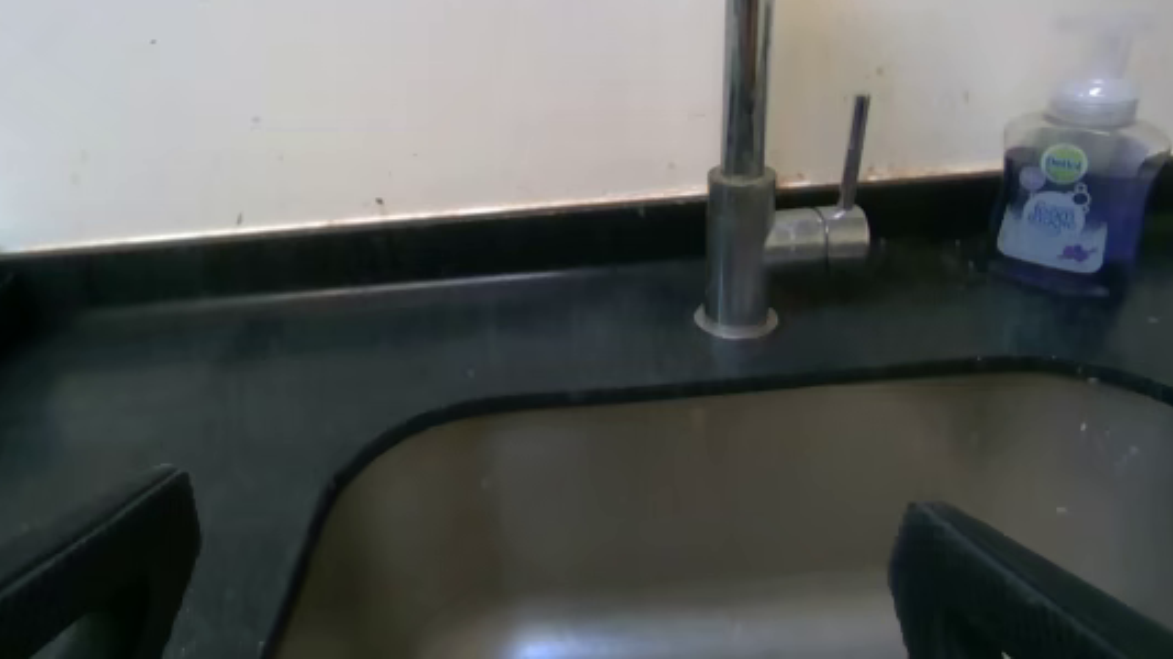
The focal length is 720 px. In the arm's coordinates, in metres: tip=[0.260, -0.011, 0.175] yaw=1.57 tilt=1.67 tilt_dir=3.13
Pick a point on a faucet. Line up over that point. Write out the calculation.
Faucet: at (743, 88)
Going straight down, the gripper lands: below the image
Error right in the image ≈ 0.080 m
Error up in the image ≈ 0.317 m
Image right, in the arm's axes = (cos(yaw), sin(yaw)) = (cos(1.57), sin(1.57)) = (0.001, 1.000)
Image up, in the arm's axes = (-sin(yaw), cos(yaw)) = (-1.000, 0.001)
Move = error right × image right + error up × image up = 0.080 × (0.001, 1.000) + 0.317 × (-1.000, 0.001) = (-0.317, 0.080) m
Target = tip + move = (0.260, -0.011) + (-0.317, 0.080) = (-0.057, 0.069) m
Distance to move = √((-0.317)² + 0.080²) = 0.327 m
Lined up already (within 0.02 m)? 0.327 ≥ 0.02, so no
